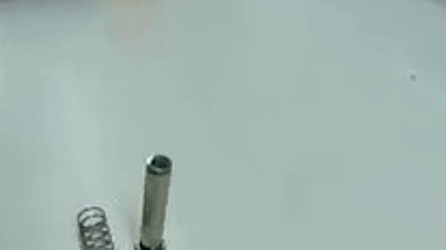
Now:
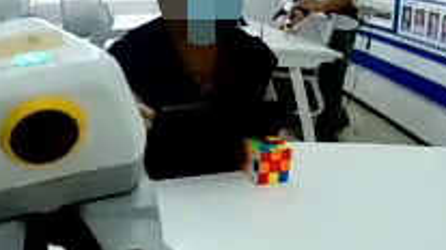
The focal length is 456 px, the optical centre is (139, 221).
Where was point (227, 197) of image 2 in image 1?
[76, 2]
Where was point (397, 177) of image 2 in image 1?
out of view
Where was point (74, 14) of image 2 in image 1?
out of view
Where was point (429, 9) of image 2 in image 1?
out of view
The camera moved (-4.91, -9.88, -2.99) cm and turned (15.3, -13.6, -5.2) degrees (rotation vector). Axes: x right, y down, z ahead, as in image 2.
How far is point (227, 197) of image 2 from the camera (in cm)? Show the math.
Match in image 1: (76, 2)
Lens distortion: too large to triangulate
Estimated depth ~ 63.4 cm
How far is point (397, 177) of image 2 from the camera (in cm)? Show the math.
Match in image 1: out of view, so can't triangulate
Estimated depth ~ 69.2 cm
